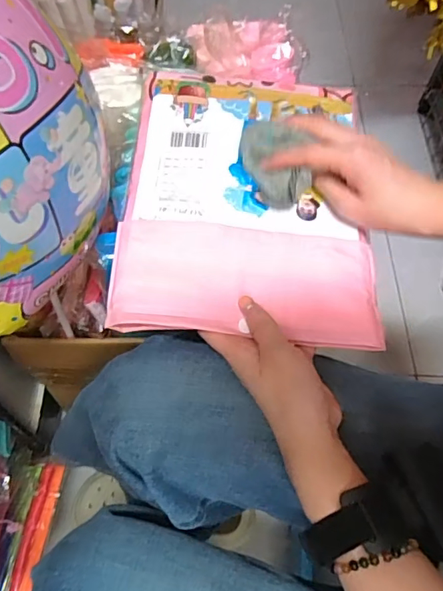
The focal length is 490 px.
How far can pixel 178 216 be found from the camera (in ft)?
1.33

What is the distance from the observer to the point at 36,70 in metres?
0.30

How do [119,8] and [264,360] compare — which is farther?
[119,8]

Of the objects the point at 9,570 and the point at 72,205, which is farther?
the point at 9,570

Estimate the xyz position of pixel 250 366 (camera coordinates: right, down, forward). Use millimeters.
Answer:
(20, 50, 350)

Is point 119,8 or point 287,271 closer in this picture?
point 287,271

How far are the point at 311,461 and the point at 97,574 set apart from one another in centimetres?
16.8

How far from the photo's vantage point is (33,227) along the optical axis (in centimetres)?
30.8

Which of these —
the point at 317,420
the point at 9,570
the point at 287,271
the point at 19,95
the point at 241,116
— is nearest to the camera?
the point at 19,95

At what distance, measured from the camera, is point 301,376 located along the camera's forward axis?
0.34m

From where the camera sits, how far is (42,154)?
11.81 inches

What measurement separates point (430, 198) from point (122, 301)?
248 millimetres

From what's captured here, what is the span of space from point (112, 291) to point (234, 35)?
1.181 ft

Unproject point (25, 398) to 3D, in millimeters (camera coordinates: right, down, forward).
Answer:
(-296, 154, 719)

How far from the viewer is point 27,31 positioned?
0.30m

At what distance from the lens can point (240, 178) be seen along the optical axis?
429 mm

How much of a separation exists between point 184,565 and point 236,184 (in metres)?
0.30

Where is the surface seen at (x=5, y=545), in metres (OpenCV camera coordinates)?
(-0.263, 0.302, 0.575)

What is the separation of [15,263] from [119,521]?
0.21 meters

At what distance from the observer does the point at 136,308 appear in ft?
1.19

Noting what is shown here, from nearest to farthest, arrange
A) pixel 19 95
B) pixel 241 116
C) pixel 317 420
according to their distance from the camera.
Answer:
pixel 19 95 → pixel 317 420 → pixel 241 116

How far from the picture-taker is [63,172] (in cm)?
31.9

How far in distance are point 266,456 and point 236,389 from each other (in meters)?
0.05
